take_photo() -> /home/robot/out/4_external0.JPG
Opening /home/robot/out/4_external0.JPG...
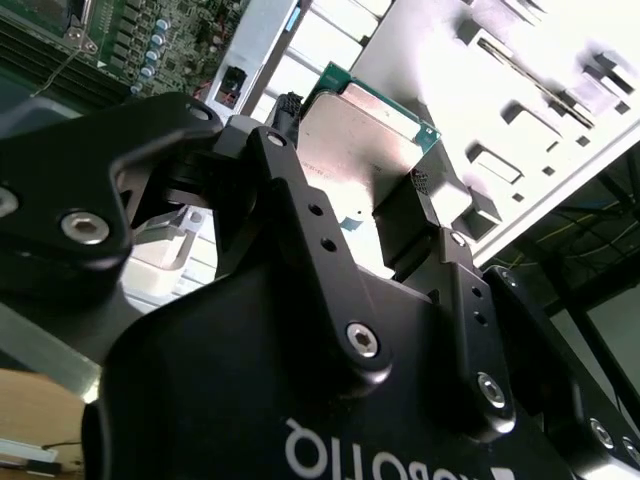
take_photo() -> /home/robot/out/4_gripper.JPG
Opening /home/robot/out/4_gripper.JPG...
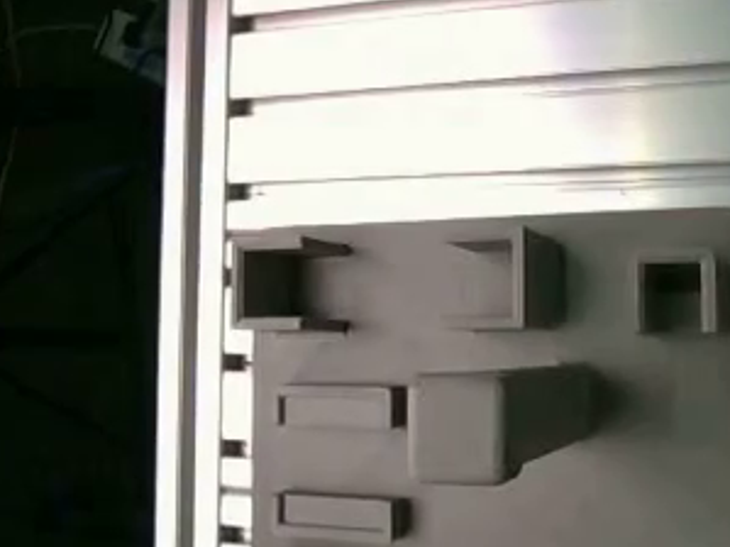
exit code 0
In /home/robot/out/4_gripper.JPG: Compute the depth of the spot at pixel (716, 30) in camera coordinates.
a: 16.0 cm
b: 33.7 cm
b
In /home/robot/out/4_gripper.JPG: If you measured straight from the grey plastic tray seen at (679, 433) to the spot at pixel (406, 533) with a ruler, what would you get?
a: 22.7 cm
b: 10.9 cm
b
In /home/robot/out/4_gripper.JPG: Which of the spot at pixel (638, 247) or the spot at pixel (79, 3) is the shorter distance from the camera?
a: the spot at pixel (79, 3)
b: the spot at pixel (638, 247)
b
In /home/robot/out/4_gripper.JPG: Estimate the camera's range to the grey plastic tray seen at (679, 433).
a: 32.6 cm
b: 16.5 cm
a
